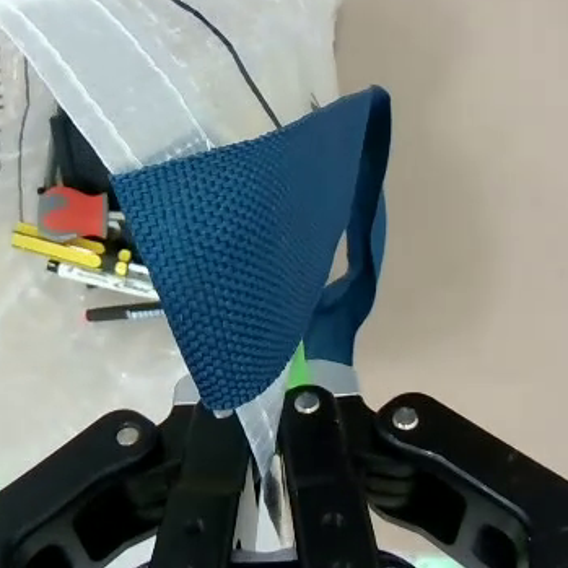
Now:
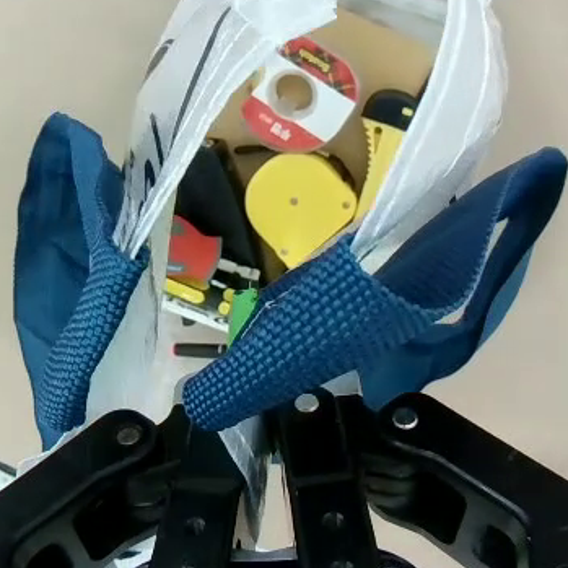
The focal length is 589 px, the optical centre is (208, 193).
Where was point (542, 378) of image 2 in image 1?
[465, 305]
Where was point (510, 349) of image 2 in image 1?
[424, 275]
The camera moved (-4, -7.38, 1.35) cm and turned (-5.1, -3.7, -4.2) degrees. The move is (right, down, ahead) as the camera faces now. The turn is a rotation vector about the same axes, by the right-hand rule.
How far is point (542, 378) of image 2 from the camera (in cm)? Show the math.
Match in image 1: (465, 305)
Lens distortion: too large to triangulate
Estimated depth ≈ 35.9 cm
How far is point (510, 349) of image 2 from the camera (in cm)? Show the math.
Match in image 1: (424, 275)
Lens distortion: too large to triangulate
Estimated depth ≈ 36.0 cm
